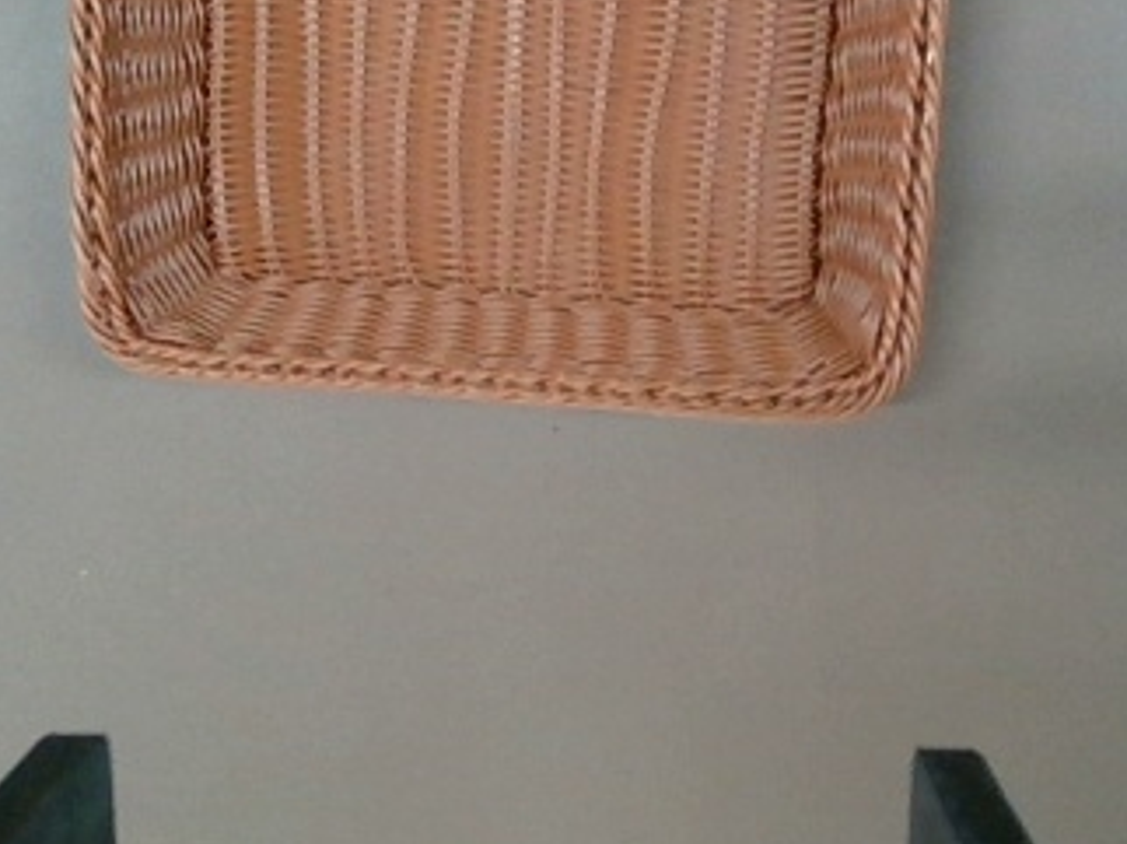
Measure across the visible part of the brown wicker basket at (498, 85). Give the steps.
Actual size ≈ 34.7 cm
Opposite edges: (75, 70), (936, 108)
Size in pixels = √((936 − 75)² + (108 − 70)²) = 862 px
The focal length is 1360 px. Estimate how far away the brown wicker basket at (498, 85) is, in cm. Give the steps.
Depth = focal length × actual size / size in pixels = 1360 × 34.7 / 862 = 54.7 cm
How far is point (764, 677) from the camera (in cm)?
63.4
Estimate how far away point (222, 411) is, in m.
0.632
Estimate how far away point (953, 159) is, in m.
0.594
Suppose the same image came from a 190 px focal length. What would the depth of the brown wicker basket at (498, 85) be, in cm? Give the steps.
Depth = focal length × actual size / size in pixels = 190 × 34.7 / 862 = 7.6 cm
